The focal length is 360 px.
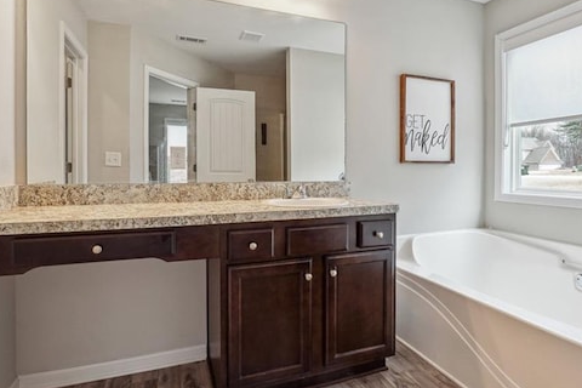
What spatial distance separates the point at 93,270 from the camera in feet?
6.10

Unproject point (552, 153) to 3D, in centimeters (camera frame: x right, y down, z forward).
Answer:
(181, -28, 246)

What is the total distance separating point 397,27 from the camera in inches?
96.4

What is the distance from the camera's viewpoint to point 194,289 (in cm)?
205

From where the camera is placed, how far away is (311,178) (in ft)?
7.38

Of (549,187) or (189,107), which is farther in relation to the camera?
(549,187)

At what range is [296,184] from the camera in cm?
221

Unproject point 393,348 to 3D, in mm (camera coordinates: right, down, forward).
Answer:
(539, 807, 1908)

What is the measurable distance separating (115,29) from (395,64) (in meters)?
1.75

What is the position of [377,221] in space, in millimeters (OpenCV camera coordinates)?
(437, 135, 1808)

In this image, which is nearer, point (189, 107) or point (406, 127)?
point (189, 107)

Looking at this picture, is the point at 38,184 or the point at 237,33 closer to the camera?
the point at 38,184

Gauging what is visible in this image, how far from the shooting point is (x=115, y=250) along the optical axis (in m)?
1.38

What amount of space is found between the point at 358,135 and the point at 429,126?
62 centimetres

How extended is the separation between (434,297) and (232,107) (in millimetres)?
1537

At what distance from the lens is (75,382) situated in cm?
184

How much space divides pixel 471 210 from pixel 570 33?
1.35 m

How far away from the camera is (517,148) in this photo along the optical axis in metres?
2.68

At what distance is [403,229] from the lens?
2586 millimetres

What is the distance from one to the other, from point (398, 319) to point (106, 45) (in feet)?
7.44

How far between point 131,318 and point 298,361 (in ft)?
3.00
